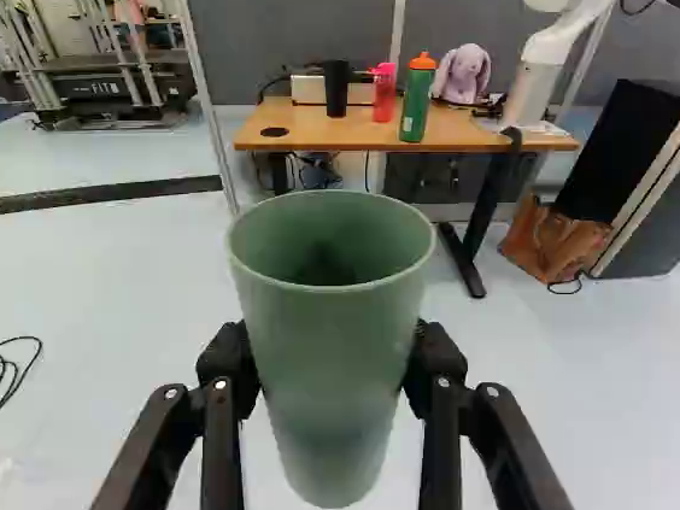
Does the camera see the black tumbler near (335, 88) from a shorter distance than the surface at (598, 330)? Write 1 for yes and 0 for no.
1
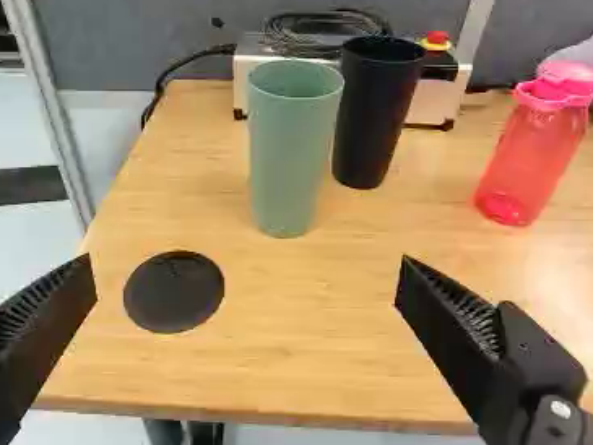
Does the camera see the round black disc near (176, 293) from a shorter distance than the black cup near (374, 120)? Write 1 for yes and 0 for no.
1
